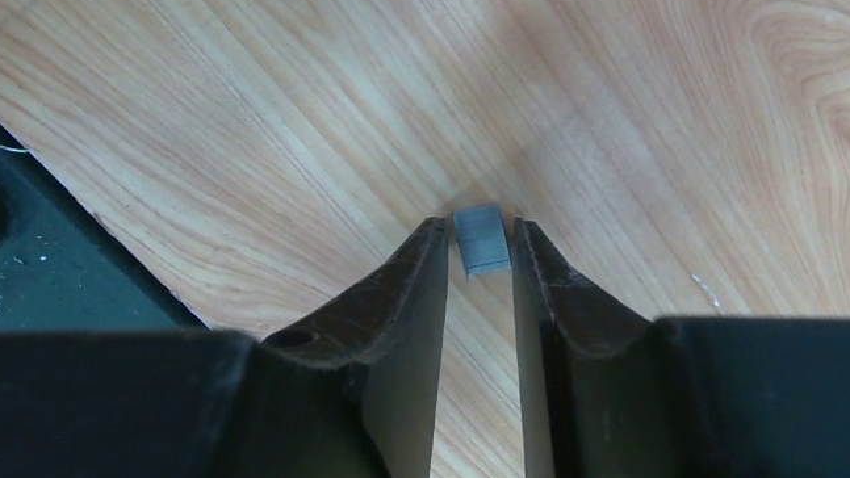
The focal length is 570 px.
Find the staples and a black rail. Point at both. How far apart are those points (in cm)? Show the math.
Staples: pixel (484, 238), depth ~ 15.1 cm
Black rail: pixel (8, 235), depth ~ 14.8 cm
Difference across the image ~ 12.6 cm
Depth difference = 15.1 - 14.8 = 0.3 cm
Straight-line distance = sqrt(difference across the image**2 + depth difference**2) = sqrt(12.6**2 + 0.3**2) = 12.6 cm
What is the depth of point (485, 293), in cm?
15.7
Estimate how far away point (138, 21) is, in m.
0.137
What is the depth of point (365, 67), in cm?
14.0
